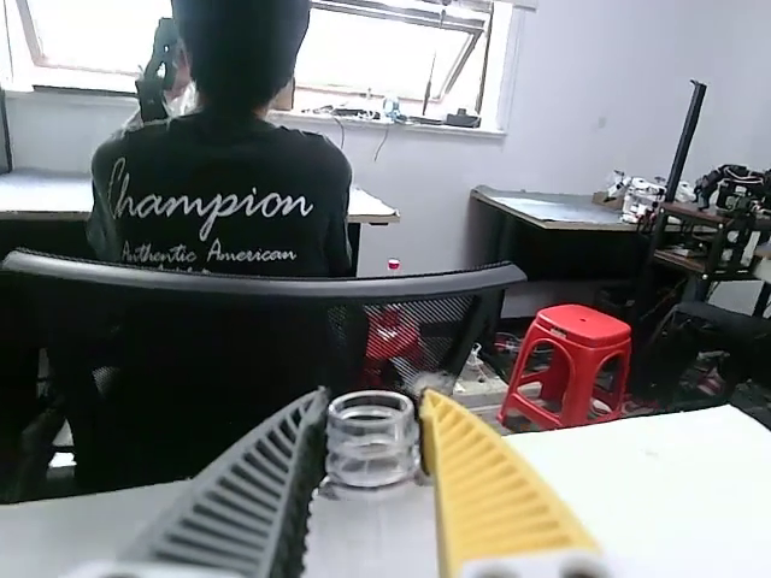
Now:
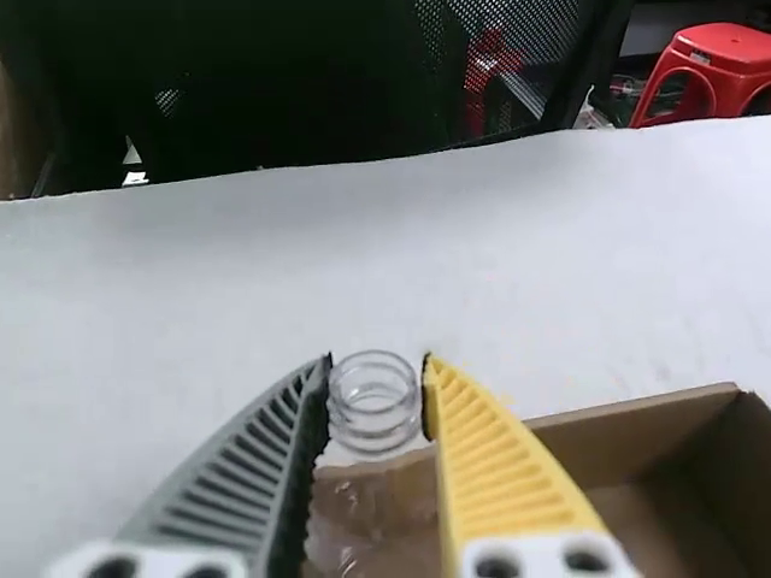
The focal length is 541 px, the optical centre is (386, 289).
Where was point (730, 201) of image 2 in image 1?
[550, 470]
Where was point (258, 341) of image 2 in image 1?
out of view
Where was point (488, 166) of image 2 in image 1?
hidden
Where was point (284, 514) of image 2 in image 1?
on the gripper
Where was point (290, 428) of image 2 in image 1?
on the gripper
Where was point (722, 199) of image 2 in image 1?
[544, 468]
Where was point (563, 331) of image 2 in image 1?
out of view
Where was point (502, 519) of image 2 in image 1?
on the gripper
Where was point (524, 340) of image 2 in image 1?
out of view
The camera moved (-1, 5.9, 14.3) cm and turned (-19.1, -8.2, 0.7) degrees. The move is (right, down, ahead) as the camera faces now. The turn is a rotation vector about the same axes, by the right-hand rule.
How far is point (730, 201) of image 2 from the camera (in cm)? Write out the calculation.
Match in image 1: (550, 470)
Lens distortion: small
With the camera's turn undone = (550, 470) rotated by (19.1, 8.2, -0.7) degrees = (629, 285)
Disparity in x = 629 - 730 = -101 px
Pixels from centre = 629 - 386 = 243 px
Depth = (focal length × move right - pixels from centre × move ahead) / disparity = (541 × (-1) - 243 × 14.3) / (-101) = (-541 - 3474.9) / (-101) = -4015.9 / (-101) = 39.8 cm
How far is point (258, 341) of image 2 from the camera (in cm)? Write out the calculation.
Match in image 1: out of view, so can't triangulate
Depth ≈ 28.6 cm
